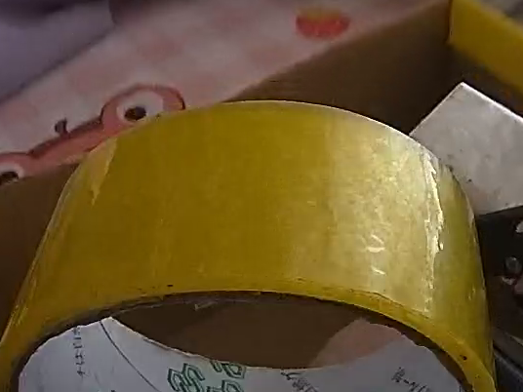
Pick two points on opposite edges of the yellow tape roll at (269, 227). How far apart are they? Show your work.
Real span ≈ 7.1 cm
Opposite edges: (13, 313), (486, 313)
Span in pixels = 486 - 13 = 473 px
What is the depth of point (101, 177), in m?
0.11
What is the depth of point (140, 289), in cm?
9.2
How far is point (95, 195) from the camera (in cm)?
11.0
